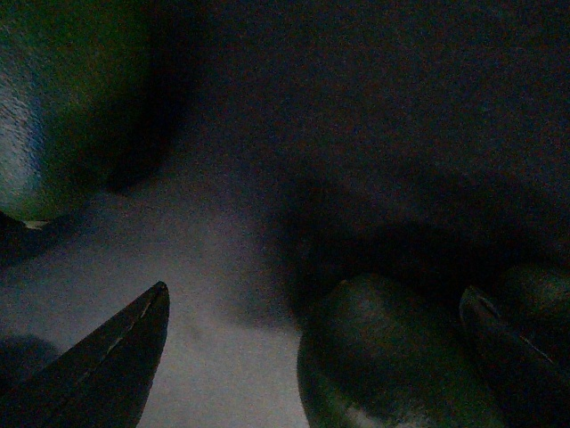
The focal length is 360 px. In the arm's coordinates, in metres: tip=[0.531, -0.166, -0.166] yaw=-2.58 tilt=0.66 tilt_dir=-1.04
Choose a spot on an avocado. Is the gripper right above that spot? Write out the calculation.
Avocado: at (393, 357)
Going straight down, the gripper lands at: (302, 289)
Gap right in the image: about 0.020 m
Gap up in the image: about -0.014 m
Image right, in the arm's axes = (cos(yaw), sin(yaw)) = (cos(-2.58), sin(-2.58)) = (-0.846, -0.533)
Image up, in the arm's axes = (-sin(yaw), cos(yaw)) = (0.533, -0.846)
Move = gap right * image right + gap up * image up = 0.020 * (-0.846, -0.533) + (-0.014) * (0.533, -0.846) = (-0.024, 0.001) m
Goal = tip + move = (0.531, -0.166) + (-0.024, 0.001) = (0.507, -0.165) m
Length of the move = sqrt((-0.024)^2 + 0.001^2) = 0.024 m
Lined up (within 0.02 m)? 0.024 >= 0.02, so no
